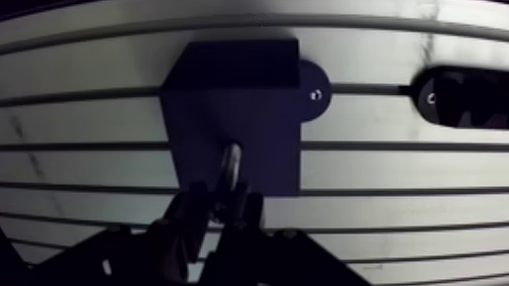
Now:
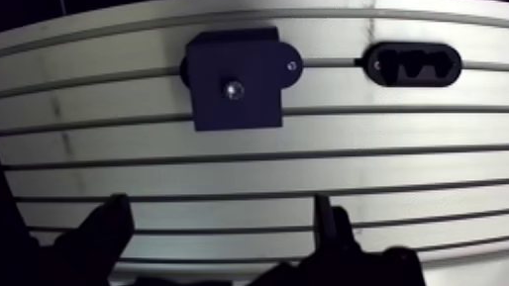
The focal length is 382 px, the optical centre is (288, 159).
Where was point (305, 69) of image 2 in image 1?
[334, 96]
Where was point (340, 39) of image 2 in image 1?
[384, 58]
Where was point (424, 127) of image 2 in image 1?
[474, 167]
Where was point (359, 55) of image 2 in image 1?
[408, 82]
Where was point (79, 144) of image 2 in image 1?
[50, 167]
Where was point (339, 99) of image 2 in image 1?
[375, 134]
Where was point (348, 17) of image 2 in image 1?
[398, 29]
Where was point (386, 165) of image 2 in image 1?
[422, 206]
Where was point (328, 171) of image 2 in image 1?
[351, 210]
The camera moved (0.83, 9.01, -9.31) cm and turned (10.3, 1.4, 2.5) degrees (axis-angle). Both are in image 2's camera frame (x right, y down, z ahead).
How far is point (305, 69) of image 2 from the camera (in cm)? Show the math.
Match in image 1: (334, 96)
Lens distortion: small
Without the rotation = (334, 96) rotated by (-10.3, -1.4, -2.5) degrees = (323, 164)
Disparity in y = 164 - 69 = 95 px
Pixels from centre = 164 - 159 = 5 px
Depth = (focal length · move down - pixels from centre · move ahead) / disparity = (382 · 9.01 - 5 · (-9.31)) / 95 = (3441.82 - (-46.55)) / 95 = 3488.37 / 95 = 36.7 cm
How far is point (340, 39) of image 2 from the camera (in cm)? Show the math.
Match in image 1: (384, 58)
Lens distortion: too large to triangulate
Estimated depth ≈ 35.2 cm
